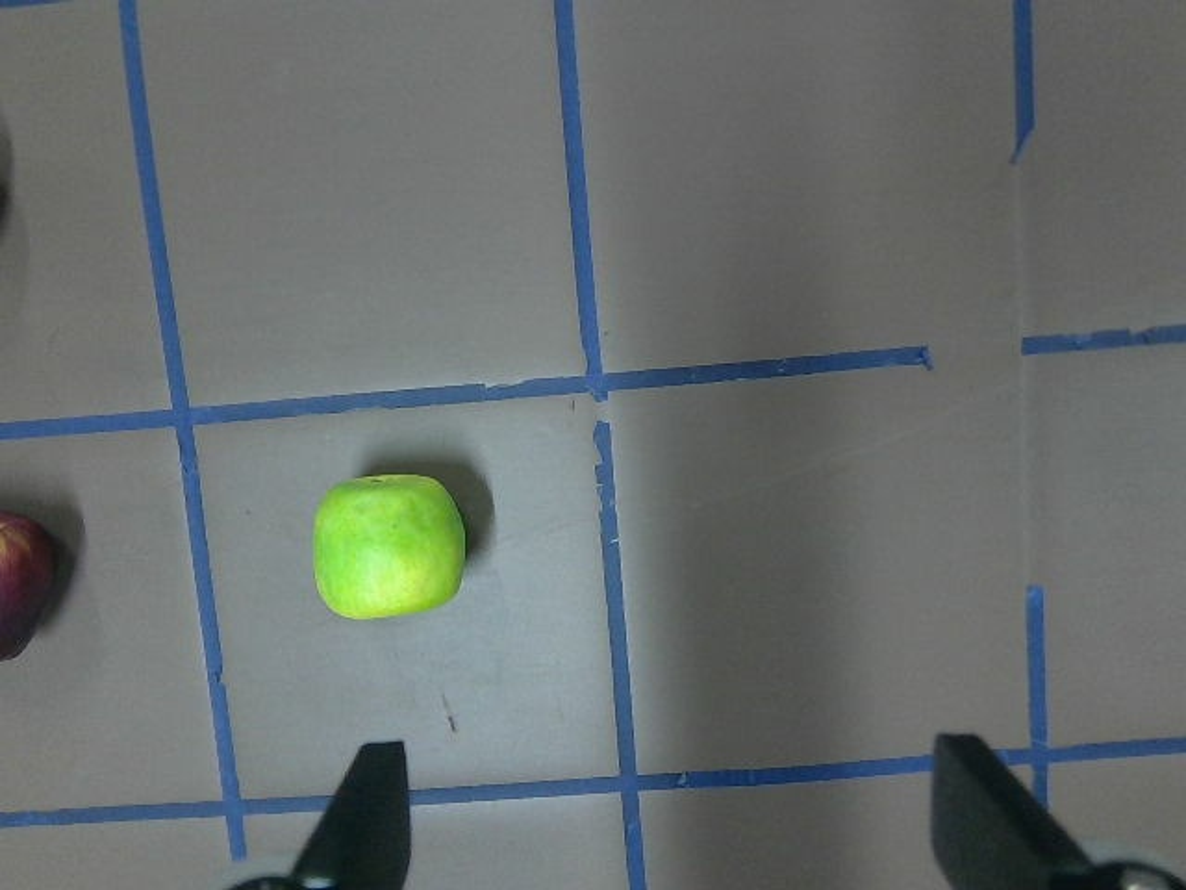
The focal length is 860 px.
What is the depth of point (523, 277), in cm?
47.8
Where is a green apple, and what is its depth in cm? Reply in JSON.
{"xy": [390, 533], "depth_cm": 42.4}
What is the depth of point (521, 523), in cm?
49.5
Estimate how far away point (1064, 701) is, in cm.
49.5
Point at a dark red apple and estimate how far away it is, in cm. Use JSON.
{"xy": [26, 546], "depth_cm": 47.4}
